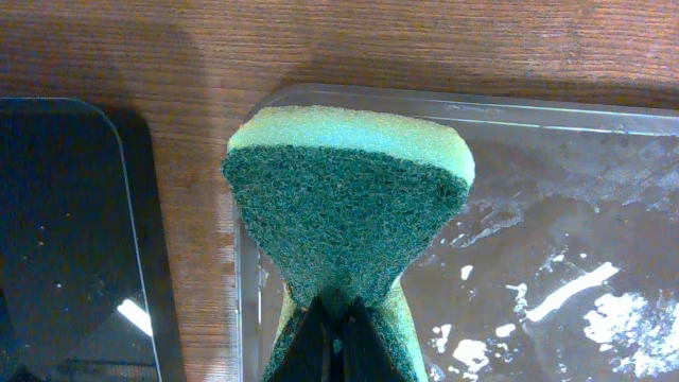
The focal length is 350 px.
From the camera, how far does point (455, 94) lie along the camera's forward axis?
0.21m

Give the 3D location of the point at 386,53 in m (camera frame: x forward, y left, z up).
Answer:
(0.207, -0.028, 0.083)

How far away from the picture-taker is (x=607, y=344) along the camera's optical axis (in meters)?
0.26

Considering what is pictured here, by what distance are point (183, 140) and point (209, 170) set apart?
2.5 centimetres

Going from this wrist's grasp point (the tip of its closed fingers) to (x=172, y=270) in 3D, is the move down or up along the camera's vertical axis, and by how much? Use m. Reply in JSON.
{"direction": "down", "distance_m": 0.024}

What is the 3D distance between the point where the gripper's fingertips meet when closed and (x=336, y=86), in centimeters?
14.4

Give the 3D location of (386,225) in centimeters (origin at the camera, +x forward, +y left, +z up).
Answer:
(8.0, -1.1, -0.8)

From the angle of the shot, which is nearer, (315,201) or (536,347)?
(315,201)

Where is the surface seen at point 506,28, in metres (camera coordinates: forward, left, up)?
(0.201, -0.098, 0.096)

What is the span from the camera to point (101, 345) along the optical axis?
0.886ft

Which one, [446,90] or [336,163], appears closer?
[336,163]

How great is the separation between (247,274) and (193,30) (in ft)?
0.53

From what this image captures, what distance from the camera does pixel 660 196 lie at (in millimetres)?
226

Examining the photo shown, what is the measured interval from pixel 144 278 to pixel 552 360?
11.77 inches

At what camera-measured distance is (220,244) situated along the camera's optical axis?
0.800 feet

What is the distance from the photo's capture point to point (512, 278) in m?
0.24

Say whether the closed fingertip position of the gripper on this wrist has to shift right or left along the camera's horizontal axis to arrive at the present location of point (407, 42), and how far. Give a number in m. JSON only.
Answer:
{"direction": "right", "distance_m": 0.041}

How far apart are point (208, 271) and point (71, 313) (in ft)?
0.38

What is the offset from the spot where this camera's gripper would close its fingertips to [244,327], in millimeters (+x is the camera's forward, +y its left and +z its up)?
(157, 69, -66)

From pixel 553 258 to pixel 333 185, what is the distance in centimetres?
22.8

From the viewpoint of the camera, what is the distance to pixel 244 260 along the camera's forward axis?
24.0 cm

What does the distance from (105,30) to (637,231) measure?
1.209ft

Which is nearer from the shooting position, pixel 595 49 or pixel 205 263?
pixel 595 49

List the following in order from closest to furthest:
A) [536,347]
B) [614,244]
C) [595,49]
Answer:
[595,49] → [614,244] → [536,347]

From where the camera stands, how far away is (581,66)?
20.5 cm

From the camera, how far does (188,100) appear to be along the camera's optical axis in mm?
217

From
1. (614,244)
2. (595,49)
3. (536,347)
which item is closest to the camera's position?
(595,49)
